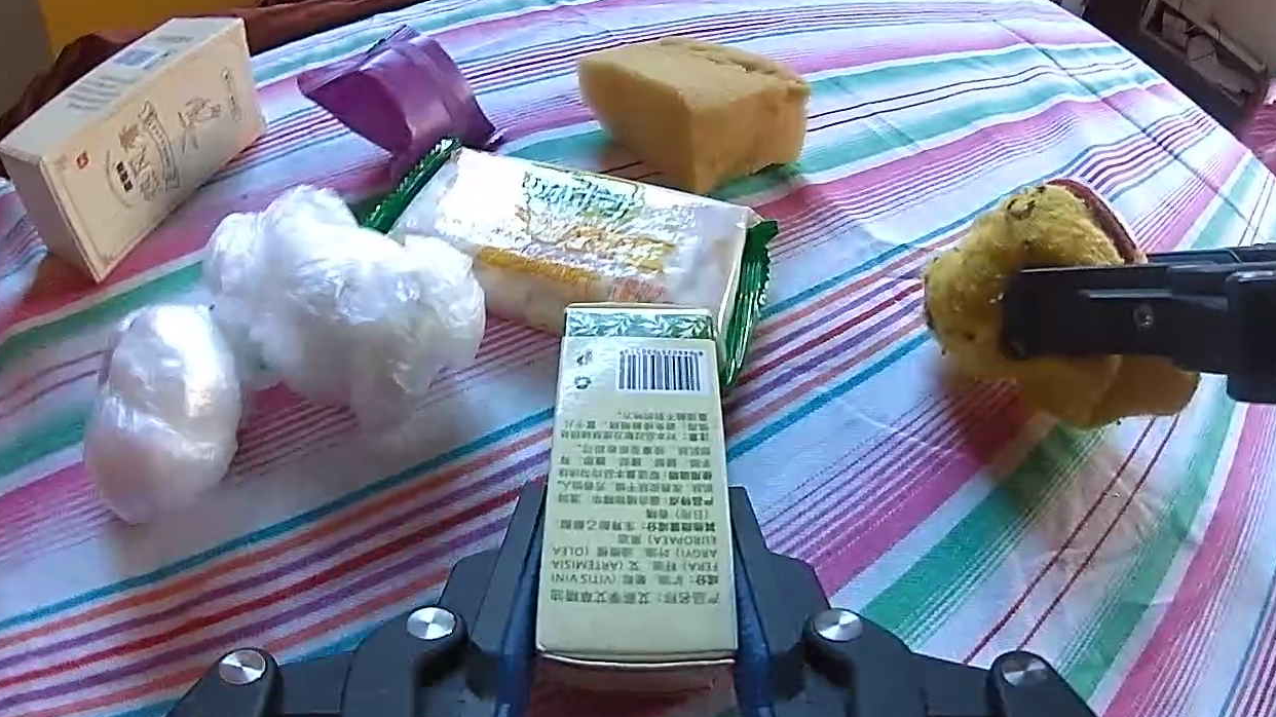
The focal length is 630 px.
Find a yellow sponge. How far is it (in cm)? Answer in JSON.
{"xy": [699, 113], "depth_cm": 18.0}
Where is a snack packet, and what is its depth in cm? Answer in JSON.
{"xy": [586, 247], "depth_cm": 15.7}
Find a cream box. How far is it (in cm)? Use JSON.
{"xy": [134, 144], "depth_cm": 15.5}
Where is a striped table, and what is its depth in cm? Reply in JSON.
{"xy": [955, 92], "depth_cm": 28.8}
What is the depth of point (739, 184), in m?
0.21
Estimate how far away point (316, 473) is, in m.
0.13
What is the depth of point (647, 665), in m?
0.08
